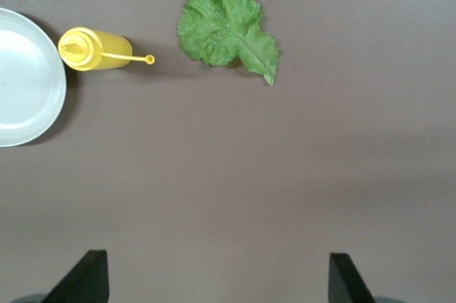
The gap from the gripper tips to the lettuce is around 42.5 cm.
In the gripper's own frame, the yellow bottle's up/down displacement from the approach line is 11.2 cm up.
The approach-axis offset between the TCP and the yellow bottle is 25.7 cm.
Centering the tool tip on the yellow bottle calls for a sideways translation of 15.9 cm left.
